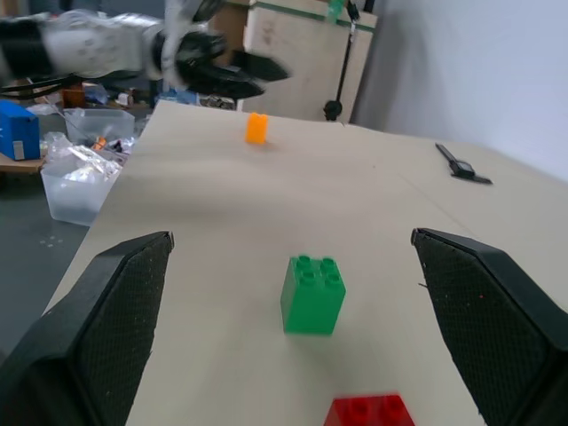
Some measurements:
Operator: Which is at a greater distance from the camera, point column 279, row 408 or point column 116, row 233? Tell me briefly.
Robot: The more distant is point column 116, row 233.
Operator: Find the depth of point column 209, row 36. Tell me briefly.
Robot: I'd estimate 34 centimeters.
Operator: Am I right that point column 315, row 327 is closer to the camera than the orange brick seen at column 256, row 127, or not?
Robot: Yes
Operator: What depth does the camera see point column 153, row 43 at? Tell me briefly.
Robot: Roughly 35 centimeters from the viewpoint.
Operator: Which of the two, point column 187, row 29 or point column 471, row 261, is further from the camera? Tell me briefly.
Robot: That's point column 187, row 29.
